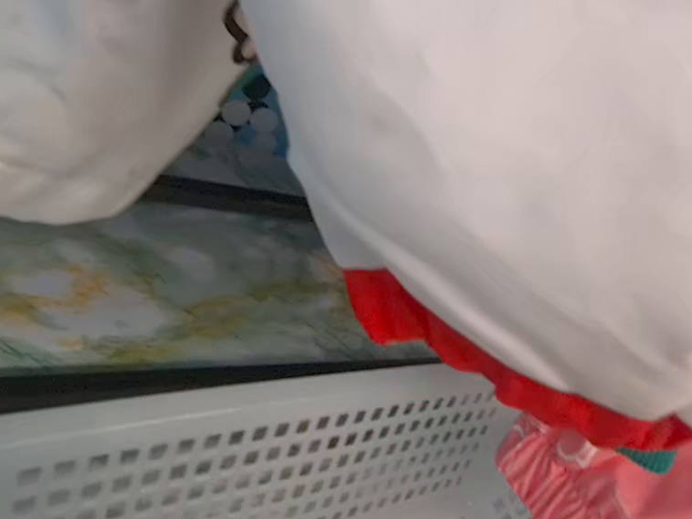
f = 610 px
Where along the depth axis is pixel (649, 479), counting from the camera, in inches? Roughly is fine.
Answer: ~9 inches
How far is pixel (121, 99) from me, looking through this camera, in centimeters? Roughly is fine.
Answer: ~21 centimeters
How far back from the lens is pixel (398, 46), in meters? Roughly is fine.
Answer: ~0.09 meters
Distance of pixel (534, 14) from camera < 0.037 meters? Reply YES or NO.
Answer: NO
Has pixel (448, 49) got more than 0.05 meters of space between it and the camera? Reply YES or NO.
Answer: YES
